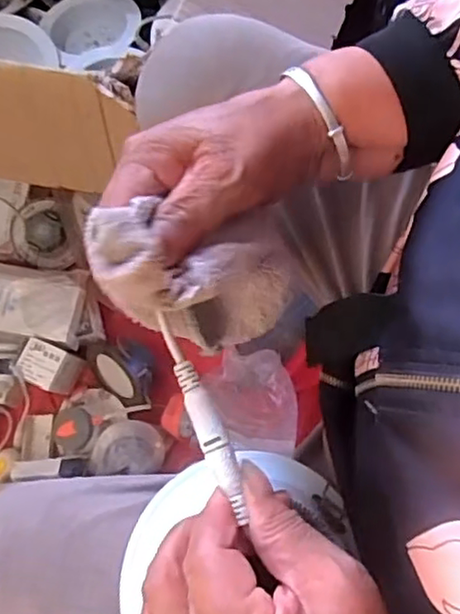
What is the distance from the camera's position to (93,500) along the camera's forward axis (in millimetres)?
381

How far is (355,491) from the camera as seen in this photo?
324mm

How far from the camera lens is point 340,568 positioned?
0.785ft

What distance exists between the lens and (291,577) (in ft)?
0.794

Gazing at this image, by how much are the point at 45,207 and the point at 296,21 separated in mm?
441

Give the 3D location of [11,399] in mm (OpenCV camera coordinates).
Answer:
(-268, 114, 827)

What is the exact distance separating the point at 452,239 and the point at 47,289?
0.641 meters

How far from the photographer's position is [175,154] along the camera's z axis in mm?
283

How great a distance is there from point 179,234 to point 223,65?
182mm

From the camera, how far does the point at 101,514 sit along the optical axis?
36.9cm

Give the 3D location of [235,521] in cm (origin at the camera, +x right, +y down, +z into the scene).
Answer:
(0.3, 8.6, 25.8)

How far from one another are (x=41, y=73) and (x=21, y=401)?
0.424 meters

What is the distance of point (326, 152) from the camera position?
0.319 meters

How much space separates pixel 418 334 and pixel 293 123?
0.123 metres

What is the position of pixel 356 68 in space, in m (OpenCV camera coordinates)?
(0.065, -0.120, 0.309)

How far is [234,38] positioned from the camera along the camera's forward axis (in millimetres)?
415

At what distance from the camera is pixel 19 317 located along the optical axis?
2.626 feet
